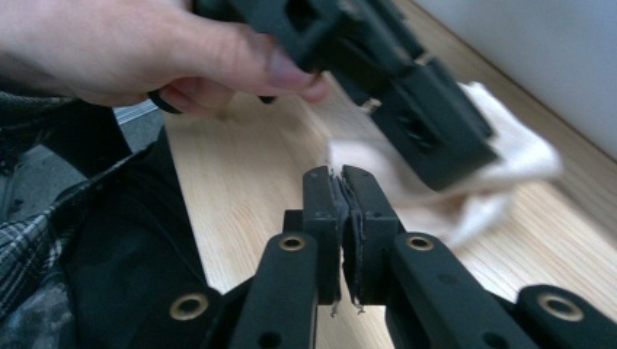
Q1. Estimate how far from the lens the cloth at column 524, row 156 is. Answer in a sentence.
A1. The z-distance from the camera to the cloth at column 524, row 156 is 11.4 centimeters.

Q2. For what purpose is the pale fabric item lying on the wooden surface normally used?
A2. Wiping or cleaning surfaces

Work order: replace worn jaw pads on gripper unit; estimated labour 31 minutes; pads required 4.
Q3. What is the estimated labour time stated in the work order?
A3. The estimated labour time is 31 minutes.

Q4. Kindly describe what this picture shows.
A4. The picture shows black gripper jaws in front of a light wooden surface, where a crumpled pale cloth lies beneath a black mechanical device held by a person's hand.

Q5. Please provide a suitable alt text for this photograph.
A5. A hand holds a black device above a wooden surface, with black gripper jaws in the foreground and a pale cloth behind.

